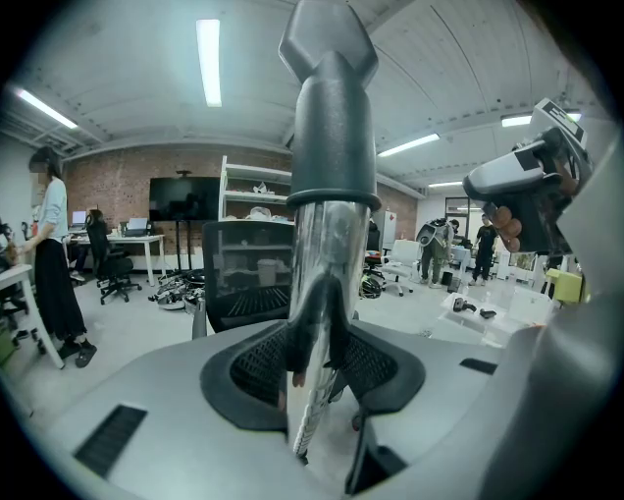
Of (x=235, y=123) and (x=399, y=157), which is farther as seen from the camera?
(x=399, y=157)

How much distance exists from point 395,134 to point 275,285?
3612 mm

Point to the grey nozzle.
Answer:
(332, 107)

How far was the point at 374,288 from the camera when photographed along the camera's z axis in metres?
2.197

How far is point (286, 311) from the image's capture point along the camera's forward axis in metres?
0.761

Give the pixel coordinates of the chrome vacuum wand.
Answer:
(329,250)

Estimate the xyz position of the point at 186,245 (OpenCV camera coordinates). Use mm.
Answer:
(-2334, -87, 2305)

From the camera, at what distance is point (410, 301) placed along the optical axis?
6.627 feet

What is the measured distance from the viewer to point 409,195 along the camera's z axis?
18.096ft

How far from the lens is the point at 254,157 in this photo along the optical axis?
2754 millimetres

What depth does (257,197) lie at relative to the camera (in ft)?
8.119

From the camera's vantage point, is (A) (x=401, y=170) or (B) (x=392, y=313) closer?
(B) (x=392, y=313)

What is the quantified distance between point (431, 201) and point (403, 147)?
4907 mm

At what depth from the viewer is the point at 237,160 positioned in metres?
2.612

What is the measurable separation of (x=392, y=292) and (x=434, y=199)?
5901 mm

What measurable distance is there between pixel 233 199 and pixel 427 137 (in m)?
3.641

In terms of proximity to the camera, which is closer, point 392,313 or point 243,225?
point 243,225

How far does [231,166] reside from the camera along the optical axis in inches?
80.02

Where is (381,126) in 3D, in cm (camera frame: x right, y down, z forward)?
(134.0, -238.4, 223.3)
